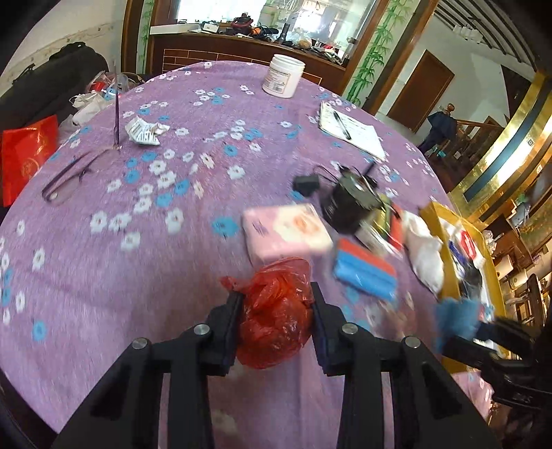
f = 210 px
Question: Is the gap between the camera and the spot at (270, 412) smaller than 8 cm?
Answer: no

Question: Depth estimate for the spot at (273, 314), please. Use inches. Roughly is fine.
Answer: 4 in

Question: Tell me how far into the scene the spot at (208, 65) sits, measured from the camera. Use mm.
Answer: 435 mm

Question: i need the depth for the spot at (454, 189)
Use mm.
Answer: 1675 mm

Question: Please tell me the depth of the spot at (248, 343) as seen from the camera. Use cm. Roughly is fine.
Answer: 9 cm

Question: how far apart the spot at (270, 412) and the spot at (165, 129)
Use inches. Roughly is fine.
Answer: 15 in

